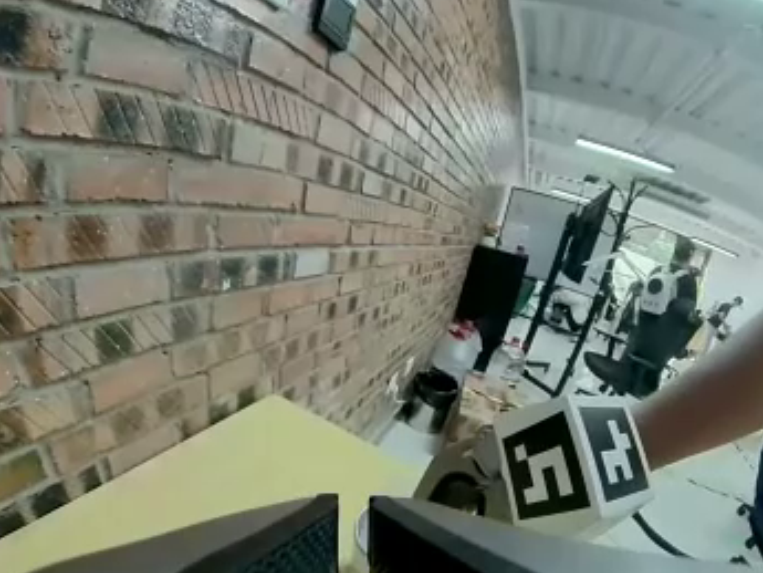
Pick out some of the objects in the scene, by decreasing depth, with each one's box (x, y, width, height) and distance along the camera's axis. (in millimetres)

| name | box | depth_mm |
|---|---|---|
| black office chair | [584, 312, 117, 86] | 2088 |
| black monitor | [562, 186, 53, 95] | 1938 |
| white cube with marker | [493, 396, 159, 139] | 147 |

